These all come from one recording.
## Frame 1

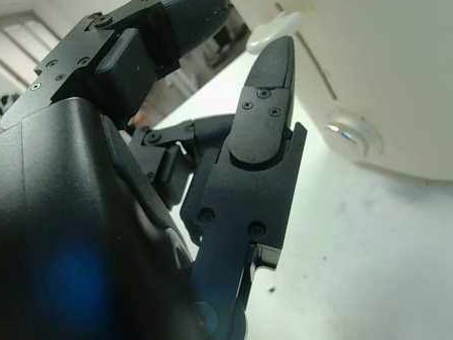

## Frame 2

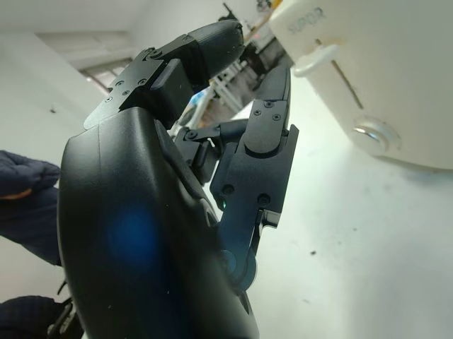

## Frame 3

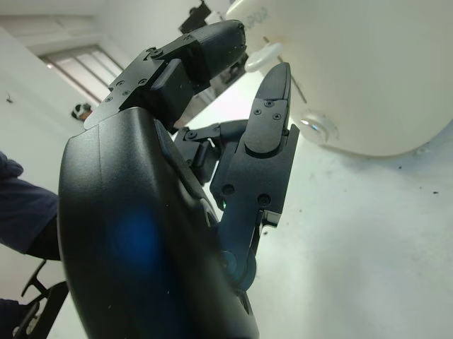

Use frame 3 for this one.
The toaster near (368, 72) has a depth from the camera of 125 mm.
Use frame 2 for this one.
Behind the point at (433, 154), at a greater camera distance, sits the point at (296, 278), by 41 mm.
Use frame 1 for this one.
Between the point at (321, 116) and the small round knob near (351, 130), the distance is 31 mm.
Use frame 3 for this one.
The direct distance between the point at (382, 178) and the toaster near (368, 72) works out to 87 mm.
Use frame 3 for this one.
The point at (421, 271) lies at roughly 116 mm from the camera.
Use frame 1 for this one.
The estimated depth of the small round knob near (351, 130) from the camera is 179 mm.
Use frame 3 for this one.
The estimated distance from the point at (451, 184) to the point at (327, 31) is 126 mm.
